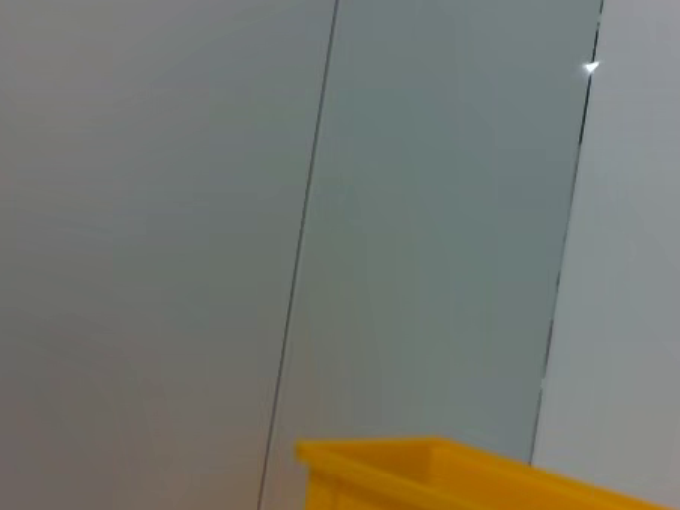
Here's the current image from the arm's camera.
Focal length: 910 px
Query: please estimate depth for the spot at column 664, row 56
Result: 92.0 cm
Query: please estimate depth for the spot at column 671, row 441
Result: 88.9 cm
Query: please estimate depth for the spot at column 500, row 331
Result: 86.0 cm
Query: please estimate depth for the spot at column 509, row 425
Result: 89.6 cm
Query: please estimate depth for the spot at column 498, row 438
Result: 88.2 cm
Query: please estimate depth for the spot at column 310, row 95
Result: 60.9 cm
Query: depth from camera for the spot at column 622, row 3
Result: 94.3 cm
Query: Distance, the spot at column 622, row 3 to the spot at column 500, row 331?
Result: 36.0 cm
